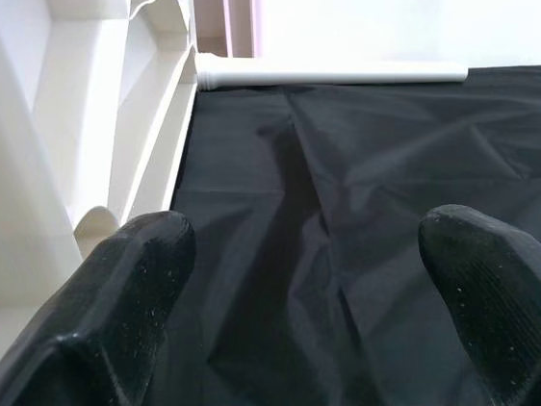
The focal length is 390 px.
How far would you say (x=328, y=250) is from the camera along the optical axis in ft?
0.884

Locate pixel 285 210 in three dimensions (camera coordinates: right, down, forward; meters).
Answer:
(0.012, 0.006, 0.311)

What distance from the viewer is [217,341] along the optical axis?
212 mm

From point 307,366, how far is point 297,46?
1.908ft

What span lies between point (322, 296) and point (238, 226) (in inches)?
3.56

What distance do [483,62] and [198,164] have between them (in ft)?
1.844

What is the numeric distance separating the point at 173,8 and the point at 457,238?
1.171 ft

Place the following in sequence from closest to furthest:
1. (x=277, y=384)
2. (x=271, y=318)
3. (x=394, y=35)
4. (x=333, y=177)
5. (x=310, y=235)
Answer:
(x=277, y=384)
(x=271, y=318)
(x=310, y=235)
(x=333, y=177)
(x=394, y=35)

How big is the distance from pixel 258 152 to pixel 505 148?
26.1 cm

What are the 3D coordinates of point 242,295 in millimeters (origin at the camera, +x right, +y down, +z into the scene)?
(-17, 57, 237)

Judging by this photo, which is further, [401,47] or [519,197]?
[401,47]

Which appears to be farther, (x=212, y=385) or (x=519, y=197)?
(x=519, y=197)

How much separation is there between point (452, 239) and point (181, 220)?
6.2 centimetres

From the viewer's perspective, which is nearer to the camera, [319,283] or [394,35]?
[319,283]

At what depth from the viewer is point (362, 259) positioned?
0.857 feet

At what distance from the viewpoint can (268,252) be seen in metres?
0.269

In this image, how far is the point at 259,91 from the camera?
1.766 feet

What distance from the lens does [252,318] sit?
0.223 meters

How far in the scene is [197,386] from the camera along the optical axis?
19.2cm

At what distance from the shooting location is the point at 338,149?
1.307 feet

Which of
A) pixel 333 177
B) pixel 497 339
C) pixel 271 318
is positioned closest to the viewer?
pixel 497 339

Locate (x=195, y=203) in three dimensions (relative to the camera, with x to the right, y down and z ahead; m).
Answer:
(-0.061, 0.001, 0.320)

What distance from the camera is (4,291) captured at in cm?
12.4
